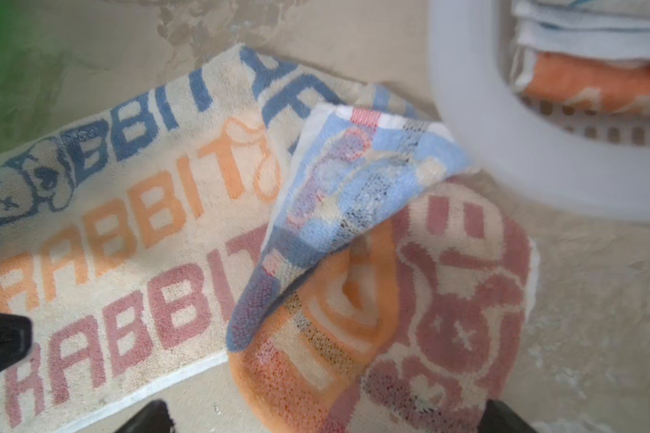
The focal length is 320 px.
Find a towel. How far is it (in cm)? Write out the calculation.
Position in the image: (385, 299)
Edge pixels: (252, 275), (514, 358)
Span in pixels = sqrt((514 - 252)**2 + (358 - 275)**2) = 275 px
Real span ~ 11.8 cm
Distance from the camera = focal length * real span / span in pixels = 320 * 11.8 / 275 = 13.7 cm
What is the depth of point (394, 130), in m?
0.143
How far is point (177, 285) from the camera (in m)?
0.198
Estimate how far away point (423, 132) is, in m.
0.136
